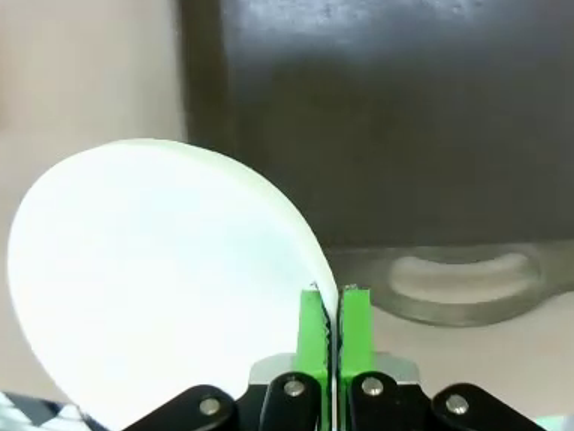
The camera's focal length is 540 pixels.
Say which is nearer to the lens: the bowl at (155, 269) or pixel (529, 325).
the bowl at (155, 269)

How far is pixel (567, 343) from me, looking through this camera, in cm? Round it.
33 centimetres

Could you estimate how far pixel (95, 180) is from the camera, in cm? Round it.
15 centimetres

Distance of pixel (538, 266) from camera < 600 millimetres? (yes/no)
yes

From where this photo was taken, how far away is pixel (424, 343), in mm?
340 millimetres

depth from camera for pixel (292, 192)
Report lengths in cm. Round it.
31 centimetres

